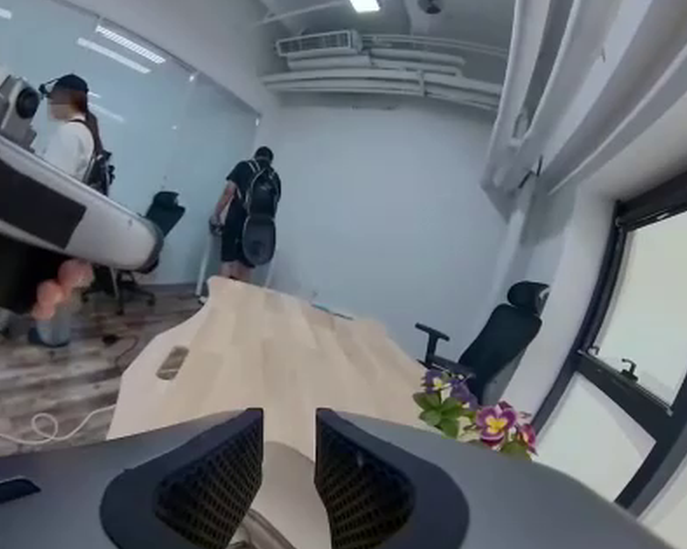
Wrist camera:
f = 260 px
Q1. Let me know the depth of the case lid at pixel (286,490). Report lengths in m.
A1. Roughly 0.21 metres

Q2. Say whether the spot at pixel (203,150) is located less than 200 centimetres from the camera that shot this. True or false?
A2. False

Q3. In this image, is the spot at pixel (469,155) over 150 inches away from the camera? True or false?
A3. False

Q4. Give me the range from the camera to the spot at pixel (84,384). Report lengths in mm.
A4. Roughly 826 millimetres

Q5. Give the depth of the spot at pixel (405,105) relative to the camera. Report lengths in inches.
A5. Roughly 105 inches

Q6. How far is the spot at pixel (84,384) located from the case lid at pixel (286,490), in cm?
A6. Roughly 138 centimetres

